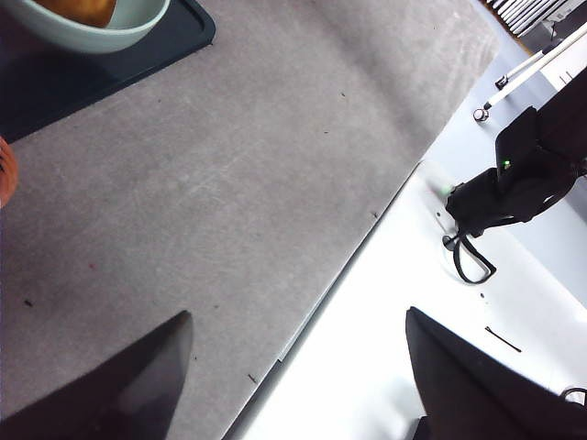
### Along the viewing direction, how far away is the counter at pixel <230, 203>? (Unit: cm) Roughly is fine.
37 cm

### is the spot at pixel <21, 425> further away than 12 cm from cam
no

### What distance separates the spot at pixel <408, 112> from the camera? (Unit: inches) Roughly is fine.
22 in

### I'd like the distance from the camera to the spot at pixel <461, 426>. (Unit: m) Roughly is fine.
0.09 m

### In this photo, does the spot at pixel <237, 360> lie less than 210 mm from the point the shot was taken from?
no

